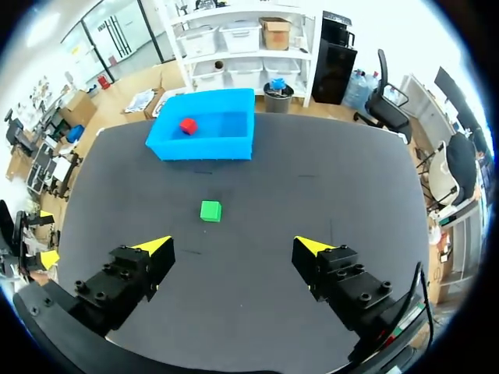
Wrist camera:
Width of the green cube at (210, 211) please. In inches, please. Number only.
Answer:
1.5
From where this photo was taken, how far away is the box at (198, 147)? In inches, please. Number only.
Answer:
12.2
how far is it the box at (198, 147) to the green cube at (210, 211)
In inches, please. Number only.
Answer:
5.0
